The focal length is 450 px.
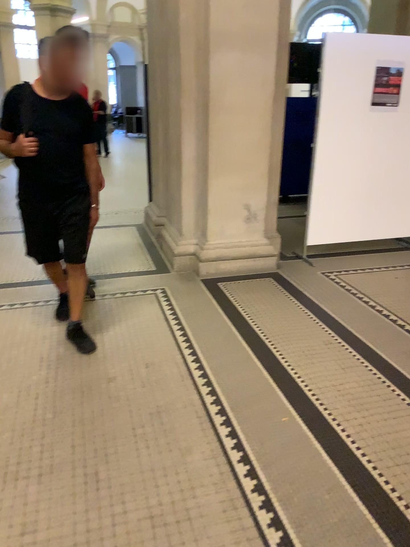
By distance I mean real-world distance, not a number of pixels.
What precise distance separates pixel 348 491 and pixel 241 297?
1851mm

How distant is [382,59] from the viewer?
154 inches

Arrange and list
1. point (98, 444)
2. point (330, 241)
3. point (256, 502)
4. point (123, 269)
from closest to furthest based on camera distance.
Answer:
point (256, 502)
point (98, 444)
point (123, 269)
point (330, 241)

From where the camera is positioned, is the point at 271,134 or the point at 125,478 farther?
the point at 271,134

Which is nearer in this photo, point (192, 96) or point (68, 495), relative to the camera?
point (68, 495)

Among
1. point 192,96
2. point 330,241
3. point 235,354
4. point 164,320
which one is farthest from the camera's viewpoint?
point 330,241

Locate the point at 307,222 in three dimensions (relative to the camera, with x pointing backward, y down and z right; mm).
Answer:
(-4250, -424, 968)

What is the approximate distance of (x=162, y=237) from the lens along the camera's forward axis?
4.18 meters

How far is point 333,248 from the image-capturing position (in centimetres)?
458

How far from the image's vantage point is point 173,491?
1733mm

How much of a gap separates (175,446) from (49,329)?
1.38 m

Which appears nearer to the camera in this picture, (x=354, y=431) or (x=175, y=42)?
(x=354, y=431)

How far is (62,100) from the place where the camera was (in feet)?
8.22

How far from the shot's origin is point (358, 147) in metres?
4.13

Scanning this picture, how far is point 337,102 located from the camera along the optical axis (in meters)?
3.92

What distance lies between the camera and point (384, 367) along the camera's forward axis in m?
2.56

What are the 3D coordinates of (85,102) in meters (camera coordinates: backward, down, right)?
(-2.57, -0.93, -0.67)

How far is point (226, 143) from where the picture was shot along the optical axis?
3637mm

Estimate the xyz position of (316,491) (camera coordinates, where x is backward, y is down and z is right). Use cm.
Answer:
(-173, 86, 43)

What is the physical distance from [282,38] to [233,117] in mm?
699

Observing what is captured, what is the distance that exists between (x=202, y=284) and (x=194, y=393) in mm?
1448

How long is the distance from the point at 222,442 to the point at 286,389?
1.72ft

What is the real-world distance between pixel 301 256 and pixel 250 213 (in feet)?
2.48
